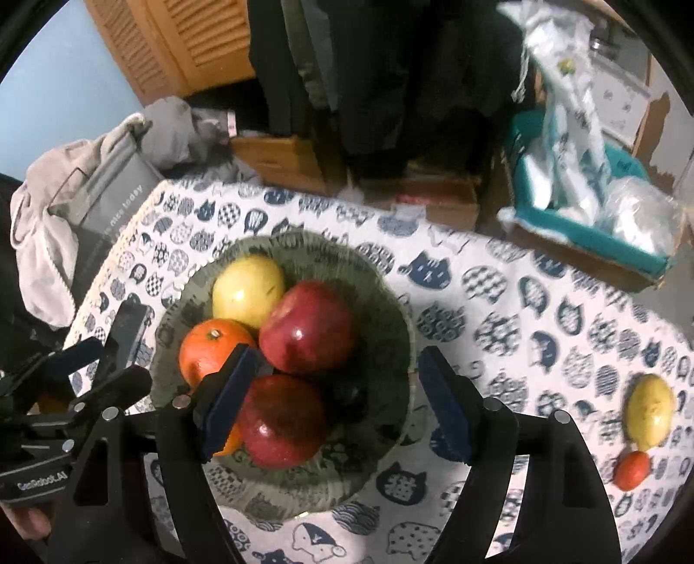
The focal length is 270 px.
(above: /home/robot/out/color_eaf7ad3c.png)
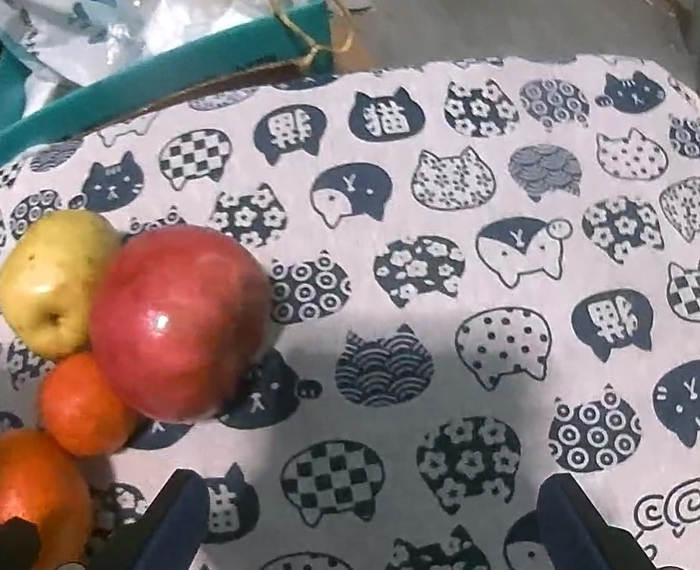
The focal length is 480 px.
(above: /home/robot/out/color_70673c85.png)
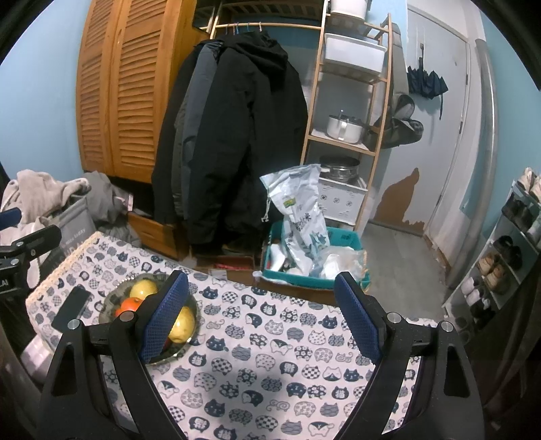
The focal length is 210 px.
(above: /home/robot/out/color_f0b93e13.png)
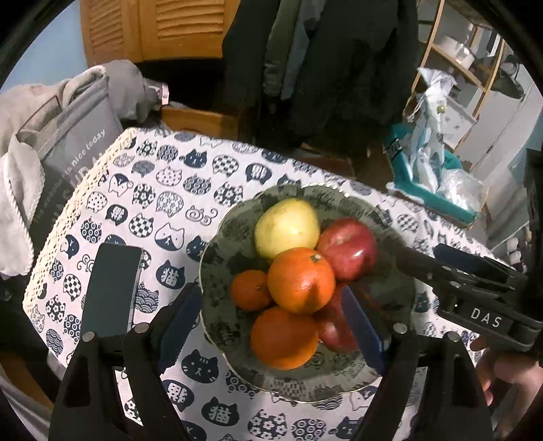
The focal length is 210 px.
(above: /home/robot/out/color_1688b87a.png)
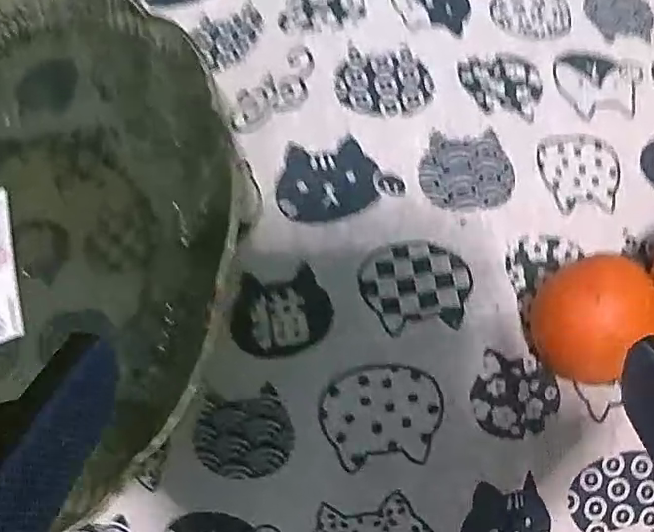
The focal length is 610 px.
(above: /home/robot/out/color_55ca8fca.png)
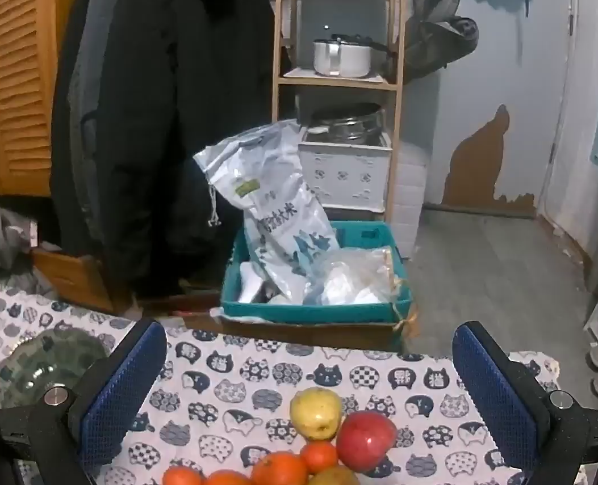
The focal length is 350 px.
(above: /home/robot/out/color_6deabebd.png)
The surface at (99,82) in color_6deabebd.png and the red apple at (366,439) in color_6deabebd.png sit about 74.9 cm from each other.
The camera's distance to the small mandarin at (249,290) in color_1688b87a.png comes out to 20.0 cm.
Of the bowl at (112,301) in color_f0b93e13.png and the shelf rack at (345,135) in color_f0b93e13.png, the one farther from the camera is the shelf rack.
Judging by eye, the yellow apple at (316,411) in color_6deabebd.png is 36.7 cm from the camera.
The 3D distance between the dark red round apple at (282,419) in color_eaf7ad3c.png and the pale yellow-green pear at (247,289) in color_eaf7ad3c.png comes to 10.8 cm.
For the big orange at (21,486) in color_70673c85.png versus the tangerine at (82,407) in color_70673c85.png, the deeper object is the tangerine.
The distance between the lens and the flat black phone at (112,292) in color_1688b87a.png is 19.2 cm.
